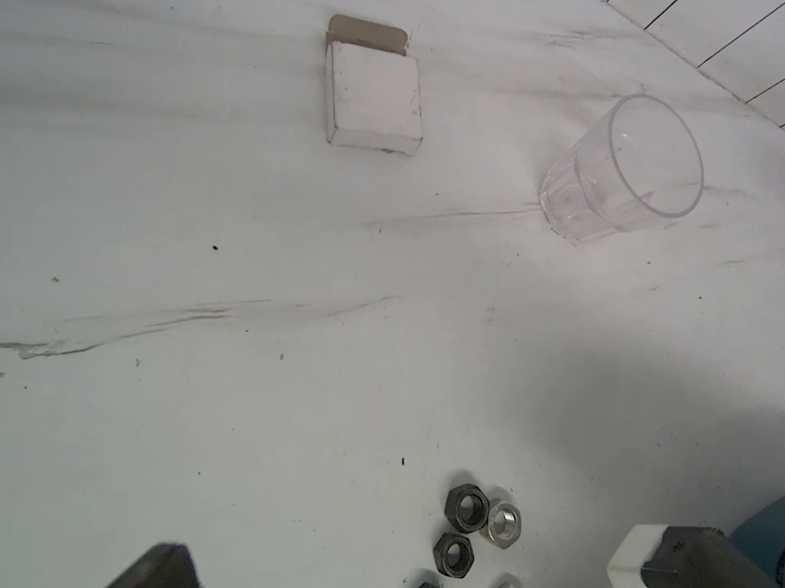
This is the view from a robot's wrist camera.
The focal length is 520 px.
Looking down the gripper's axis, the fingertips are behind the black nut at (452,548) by 5.7 inches.
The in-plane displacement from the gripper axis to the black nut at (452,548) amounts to 0.8 inches to the right and 7.7 inches down.
